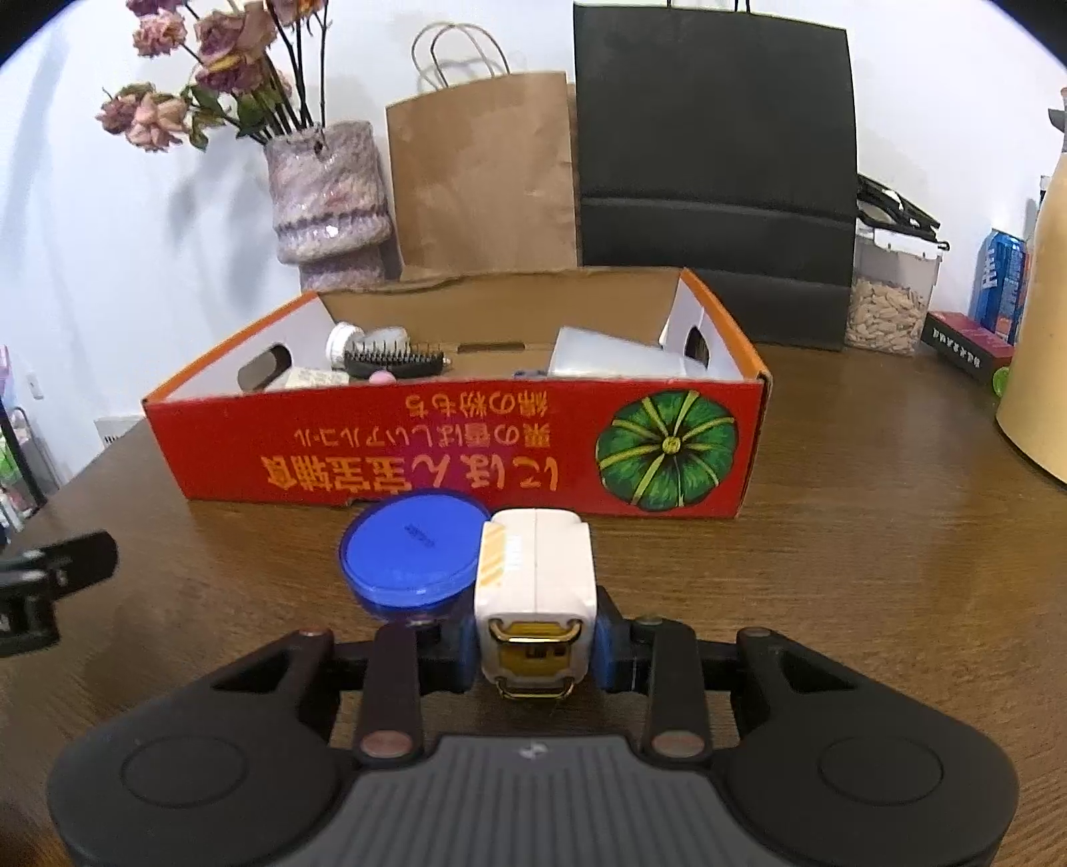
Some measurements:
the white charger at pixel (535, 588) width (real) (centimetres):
2.9
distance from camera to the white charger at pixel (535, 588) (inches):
4.7
